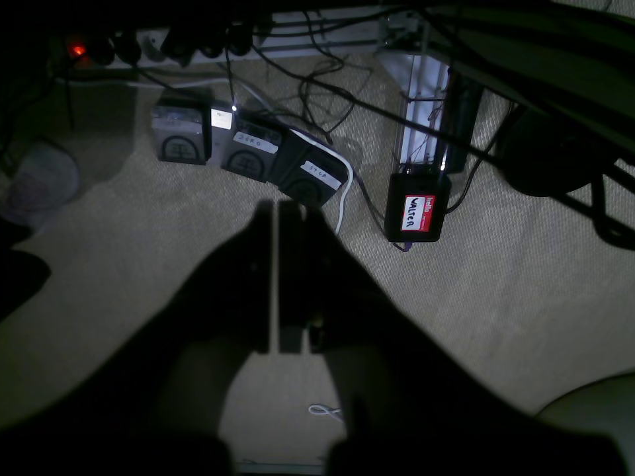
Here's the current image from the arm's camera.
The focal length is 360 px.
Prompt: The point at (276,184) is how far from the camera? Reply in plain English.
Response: The distance between the camera and the point at (276,184) comes out to 27.5 inches.

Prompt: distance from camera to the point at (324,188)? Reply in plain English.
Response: From the viewpoint of this photo, the point at (324,188) is 27.6 inches away.

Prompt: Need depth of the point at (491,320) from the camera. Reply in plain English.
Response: The point at (491,320) is at a depth of 37.5 inches.

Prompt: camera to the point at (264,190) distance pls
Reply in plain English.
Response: The distance between the camera and the point at (264,190) comes out to 28.7 inches.

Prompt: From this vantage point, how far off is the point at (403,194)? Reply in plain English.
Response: The depth of the point at (403,194) is 26.2 inches.

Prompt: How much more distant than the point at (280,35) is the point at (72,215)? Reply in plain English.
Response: The point at (72,215) is farther from the camera than the point at (280,35) by 9.2 inches.

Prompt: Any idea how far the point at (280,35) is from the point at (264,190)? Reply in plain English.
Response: As the crow flies, the point at (280,35) to the point at (264,190) is 11.5 inches.

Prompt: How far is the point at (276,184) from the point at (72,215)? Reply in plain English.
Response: A string stretched from the point at (276,184) to the point at (72,215) would measure 18.7 inches.

